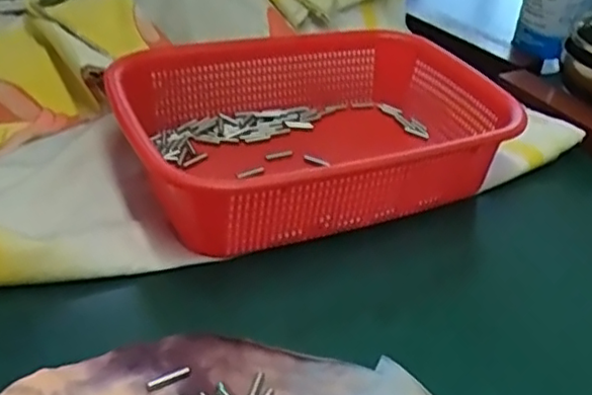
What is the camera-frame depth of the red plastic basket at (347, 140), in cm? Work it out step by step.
Edges: (151, 191), (525, 109)
Real size across the view ≈ 29.9 cm
Size in the image = √((525 − 151)² + (191 − 109)²) = 383 px
Focal length ≈ 640 px
Distance from the camera = focal length × real size ÷ size in the image = 640 × 29.9 ÷ 383 = 50.0 cm
